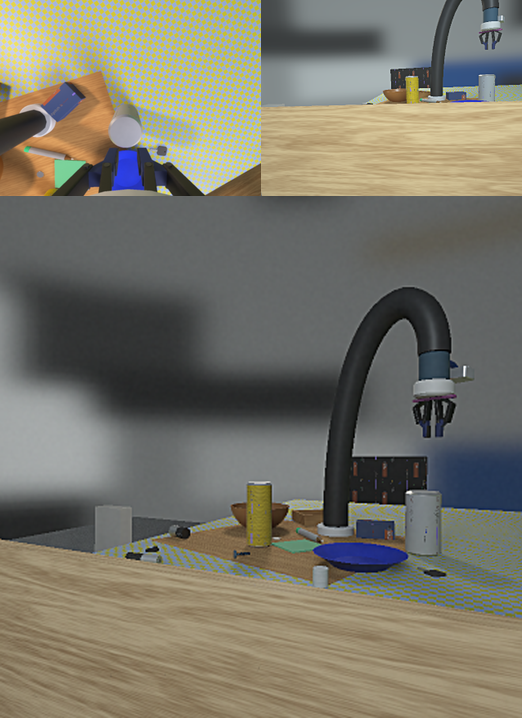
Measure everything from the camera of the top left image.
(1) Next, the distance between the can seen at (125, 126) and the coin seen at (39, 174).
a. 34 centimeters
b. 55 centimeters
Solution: a. 34 centimeters
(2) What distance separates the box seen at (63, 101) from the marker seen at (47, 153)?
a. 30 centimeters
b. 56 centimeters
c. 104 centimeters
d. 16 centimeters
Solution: d. 16 centimeters
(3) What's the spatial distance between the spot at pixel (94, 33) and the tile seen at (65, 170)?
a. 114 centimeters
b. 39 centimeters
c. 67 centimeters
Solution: b. 39 centimeters
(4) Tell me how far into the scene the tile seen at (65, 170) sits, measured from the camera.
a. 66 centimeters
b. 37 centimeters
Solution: b. 37 centimeters
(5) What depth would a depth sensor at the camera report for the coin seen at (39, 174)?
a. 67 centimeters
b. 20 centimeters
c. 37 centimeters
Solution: c. 37 centimeters
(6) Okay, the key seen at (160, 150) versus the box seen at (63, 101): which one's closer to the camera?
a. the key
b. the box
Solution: b. the box
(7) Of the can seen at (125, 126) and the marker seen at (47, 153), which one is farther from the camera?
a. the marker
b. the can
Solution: a. the marker
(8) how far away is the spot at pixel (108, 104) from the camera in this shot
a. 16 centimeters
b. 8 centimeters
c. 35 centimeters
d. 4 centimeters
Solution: c. 35 centimeters
